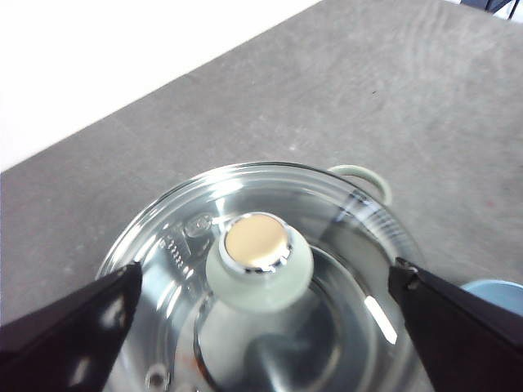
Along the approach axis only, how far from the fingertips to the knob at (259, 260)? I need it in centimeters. 8.0
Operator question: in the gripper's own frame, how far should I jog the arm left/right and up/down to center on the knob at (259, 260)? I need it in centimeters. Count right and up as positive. (-0.5, -4.2)
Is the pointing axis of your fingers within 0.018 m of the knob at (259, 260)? No.
